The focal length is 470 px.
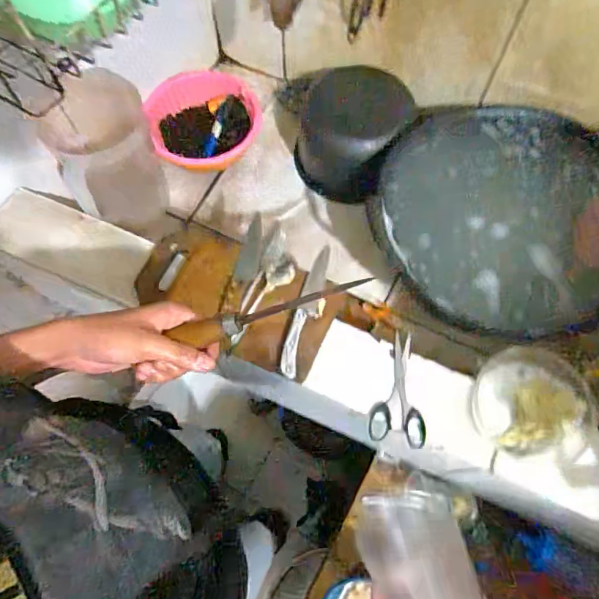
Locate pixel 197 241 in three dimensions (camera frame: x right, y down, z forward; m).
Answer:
(-0.155, -0.088, 0.717)

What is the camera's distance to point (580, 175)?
0.73 metres

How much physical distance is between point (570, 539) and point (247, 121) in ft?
3.12

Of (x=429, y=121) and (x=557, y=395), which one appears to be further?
(x=429, y=121)

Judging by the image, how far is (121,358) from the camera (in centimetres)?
42.6

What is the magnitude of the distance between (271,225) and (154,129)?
0.31m

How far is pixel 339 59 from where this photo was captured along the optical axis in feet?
3.15

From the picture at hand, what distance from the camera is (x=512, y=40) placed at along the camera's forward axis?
0.74 m

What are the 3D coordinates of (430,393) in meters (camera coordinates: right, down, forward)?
(0.179, 0.129, 0.649)

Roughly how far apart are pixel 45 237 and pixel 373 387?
53.4 cm

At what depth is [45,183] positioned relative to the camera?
0.73 metres

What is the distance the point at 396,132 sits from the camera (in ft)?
2.70

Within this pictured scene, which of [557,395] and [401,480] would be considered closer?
[557,395]

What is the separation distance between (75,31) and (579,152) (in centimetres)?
72.2

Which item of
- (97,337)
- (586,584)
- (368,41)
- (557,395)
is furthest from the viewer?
(368,41)

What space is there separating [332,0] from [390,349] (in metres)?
0.62

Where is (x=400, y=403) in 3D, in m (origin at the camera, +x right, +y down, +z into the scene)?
(0.134, 0.138, 0.630)

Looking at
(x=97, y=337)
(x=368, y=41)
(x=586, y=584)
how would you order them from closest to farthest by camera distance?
(x=97, y=337), (x=586, y=584), (x=368, y=41)

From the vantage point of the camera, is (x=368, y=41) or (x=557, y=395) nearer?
(x=557, y=395)

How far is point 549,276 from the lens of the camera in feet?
2.23

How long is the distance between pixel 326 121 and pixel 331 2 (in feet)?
0.66

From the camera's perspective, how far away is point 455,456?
629 mm

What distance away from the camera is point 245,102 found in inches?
37.99
